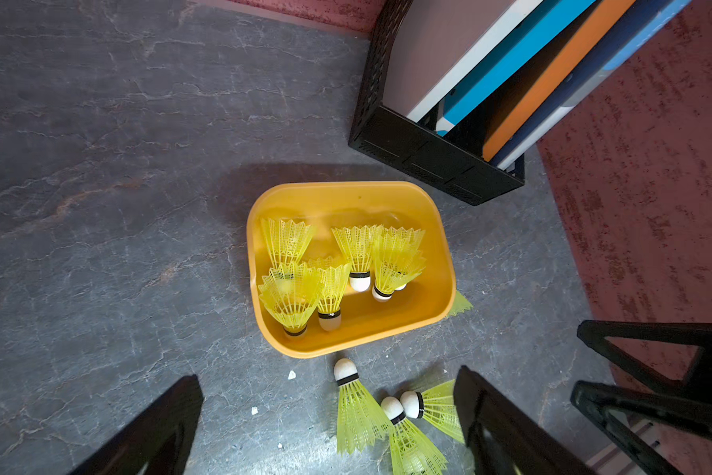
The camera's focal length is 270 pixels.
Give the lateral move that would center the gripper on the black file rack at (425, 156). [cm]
I'd say 14.1 cm right.
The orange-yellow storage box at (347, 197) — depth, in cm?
Around 33.6 cm.
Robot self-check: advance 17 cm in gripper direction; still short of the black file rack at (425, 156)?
yep
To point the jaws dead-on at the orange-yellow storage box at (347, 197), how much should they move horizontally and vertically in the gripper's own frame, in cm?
Go 2.4 cm right and 2.3 cm down.
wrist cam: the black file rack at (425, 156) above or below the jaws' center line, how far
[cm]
About 0.9 cm up.
